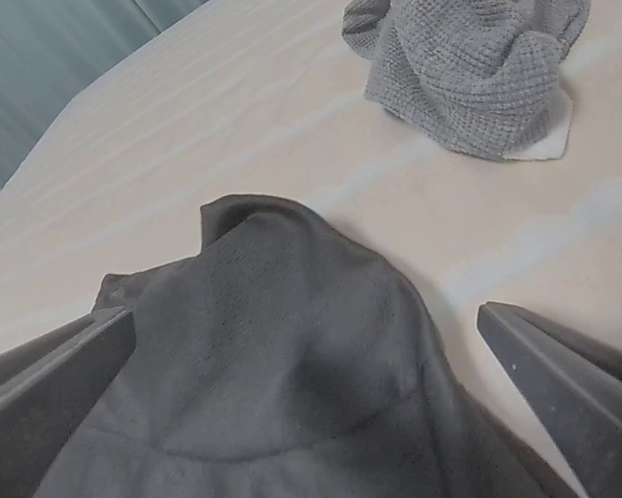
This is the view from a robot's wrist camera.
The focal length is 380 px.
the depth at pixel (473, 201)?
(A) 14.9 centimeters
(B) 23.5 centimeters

A

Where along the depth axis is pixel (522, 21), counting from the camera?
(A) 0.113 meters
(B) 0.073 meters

A

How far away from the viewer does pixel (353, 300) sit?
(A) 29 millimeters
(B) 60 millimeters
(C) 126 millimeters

C

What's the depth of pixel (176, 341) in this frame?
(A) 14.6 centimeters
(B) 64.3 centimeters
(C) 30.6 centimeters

A

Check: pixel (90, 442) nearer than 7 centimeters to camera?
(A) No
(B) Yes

A

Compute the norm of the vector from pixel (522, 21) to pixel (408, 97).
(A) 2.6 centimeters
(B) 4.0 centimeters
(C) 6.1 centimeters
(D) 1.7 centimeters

C

